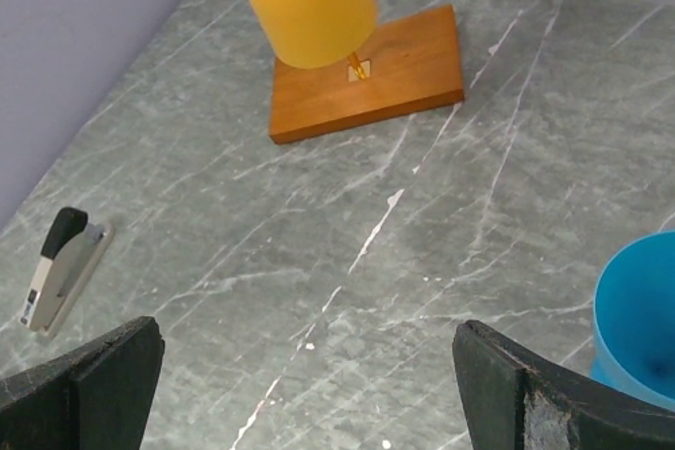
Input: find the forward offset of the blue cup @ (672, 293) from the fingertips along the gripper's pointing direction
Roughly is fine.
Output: around 9 centimeters
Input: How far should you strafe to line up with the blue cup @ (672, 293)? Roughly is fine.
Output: right 20 centimeters
